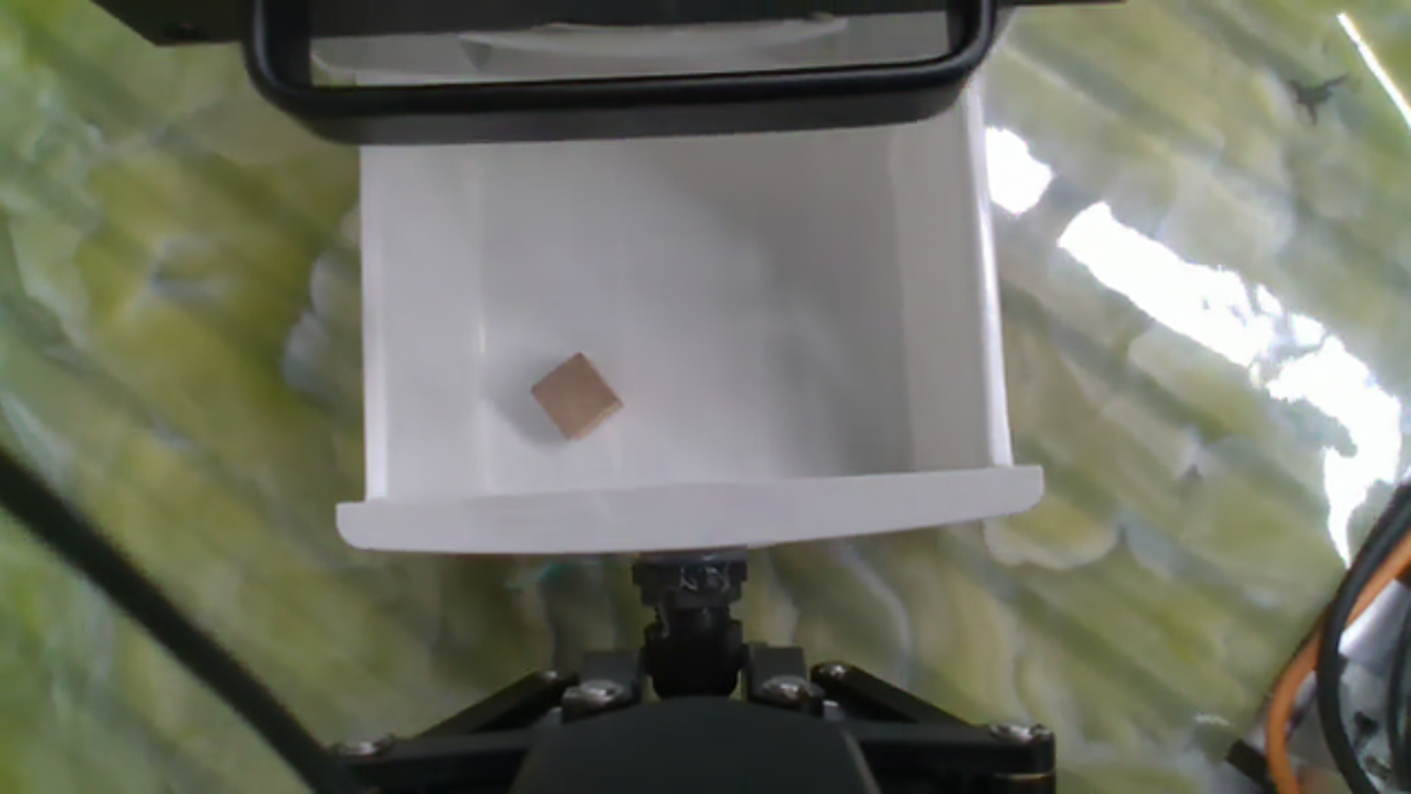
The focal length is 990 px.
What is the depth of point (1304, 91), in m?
0.341
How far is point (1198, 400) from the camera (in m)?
0.329
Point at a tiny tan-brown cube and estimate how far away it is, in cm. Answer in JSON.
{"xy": [576, 395], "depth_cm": 28.5}
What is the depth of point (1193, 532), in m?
0.323
